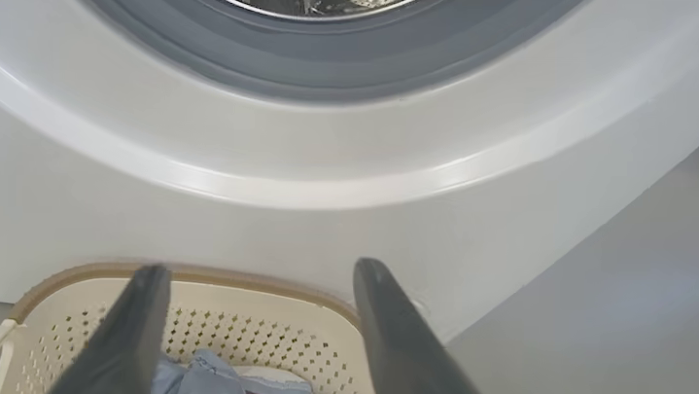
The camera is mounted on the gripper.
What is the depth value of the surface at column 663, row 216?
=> approximately 106.6 cm
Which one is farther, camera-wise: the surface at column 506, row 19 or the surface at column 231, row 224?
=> the surface at column 231, row 224
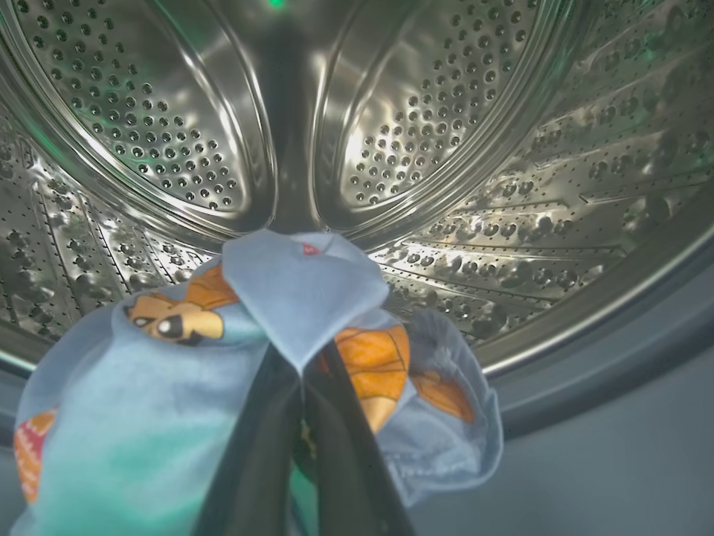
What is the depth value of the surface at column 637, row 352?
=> approximately 13.9 cm
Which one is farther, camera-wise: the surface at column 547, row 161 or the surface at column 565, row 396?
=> the surface at column 547, row 161
